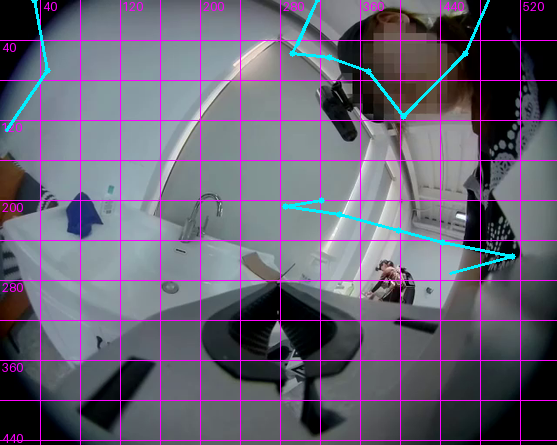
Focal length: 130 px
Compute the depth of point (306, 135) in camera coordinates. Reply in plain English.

Seen from the camera, point (306, 135) lies at a depth of 0.96 m.

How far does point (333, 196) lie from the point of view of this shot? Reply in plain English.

From the lens, point (333, 196) is about 1.27 m away.

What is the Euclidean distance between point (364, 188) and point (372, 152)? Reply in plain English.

Taking depth into account, point (364, 188) and point (372, 152) are 0.55 m apart.

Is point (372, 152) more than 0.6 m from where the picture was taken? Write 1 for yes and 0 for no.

1

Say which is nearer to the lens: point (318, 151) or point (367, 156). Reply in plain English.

Comparing point (318, 151) with point (367, 156), the nearer to the camera is point (318, 151).

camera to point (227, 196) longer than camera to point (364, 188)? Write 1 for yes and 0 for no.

0

